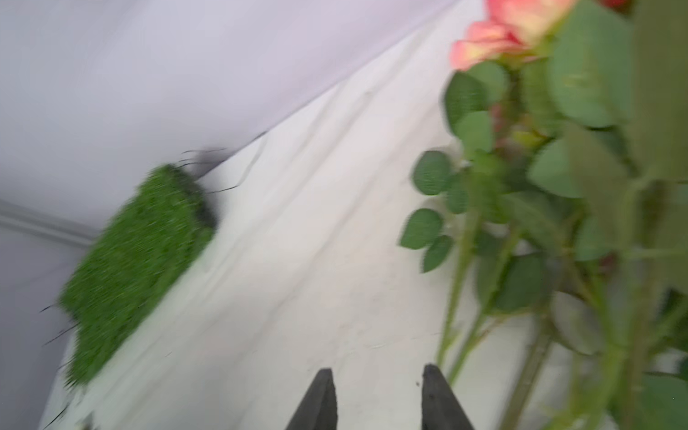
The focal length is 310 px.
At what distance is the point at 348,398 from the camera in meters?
0.245

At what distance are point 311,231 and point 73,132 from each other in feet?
1.487

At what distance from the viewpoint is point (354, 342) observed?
10.26 inches

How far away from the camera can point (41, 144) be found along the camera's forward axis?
1.786 feet

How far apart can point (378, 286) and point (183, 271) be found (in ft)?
1.115

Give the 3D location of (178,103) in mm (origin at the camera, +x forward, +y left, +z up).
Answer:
(485, 245, 157)

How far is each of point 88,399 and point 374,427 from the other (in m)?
0.522

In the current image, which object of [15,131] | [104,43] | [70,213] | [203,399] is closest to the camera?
[203,399]

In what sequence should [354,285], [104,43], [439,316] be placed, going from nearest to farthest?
[439,316] < [354,285] < [104,43]

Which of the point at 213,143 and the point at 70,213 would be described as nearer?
the point at 213,143

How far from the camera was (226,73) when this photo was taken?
446 mm

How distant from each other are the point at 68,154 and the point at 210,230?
31.7cm

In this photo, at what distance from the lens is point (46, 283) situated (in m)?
0.708

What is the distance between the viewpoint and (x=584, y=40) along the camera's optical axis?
0.438ft

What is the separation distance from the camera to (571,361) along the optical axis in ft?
0.547

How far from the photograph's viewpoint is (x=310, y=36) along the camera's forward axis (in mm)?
401

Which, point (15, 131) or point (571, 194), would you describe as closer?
point (571, 194)

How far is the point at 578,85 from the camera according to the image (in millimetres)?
137

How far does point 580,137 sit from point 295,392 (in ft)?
0.913

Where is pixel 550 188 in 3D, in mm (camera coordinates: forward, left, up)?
(145, -105, 13)

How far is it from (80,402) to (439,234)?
24.47 inches

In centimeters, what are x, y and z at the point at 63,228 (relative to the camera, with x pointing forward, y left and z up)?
(72.4, 60.0, -2.7)

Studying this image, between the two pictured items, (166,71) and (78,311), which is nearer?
(166,71)
